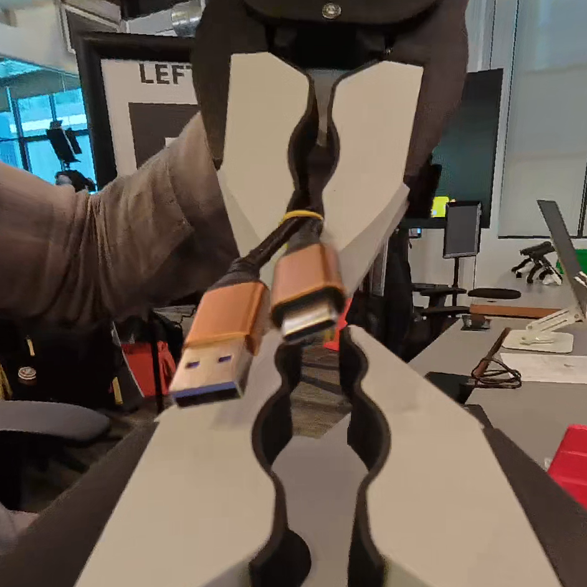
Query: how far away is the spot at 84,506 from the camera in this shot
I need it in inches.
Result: Approx. 2.9 in.
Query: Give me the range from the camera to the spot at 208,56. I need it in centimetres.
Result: Approx. 18.4 cm.
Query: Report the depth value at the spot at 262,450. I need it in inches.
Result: Approx. 3.6 in.
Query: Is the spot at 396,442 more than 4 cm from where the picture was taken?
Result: Yes.
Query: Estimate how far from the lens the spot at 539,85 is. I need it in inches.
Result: Approx. 177.1 in.
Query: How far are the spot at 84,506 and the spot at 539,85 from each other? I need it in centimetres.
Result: Approx. 519.8 cm.
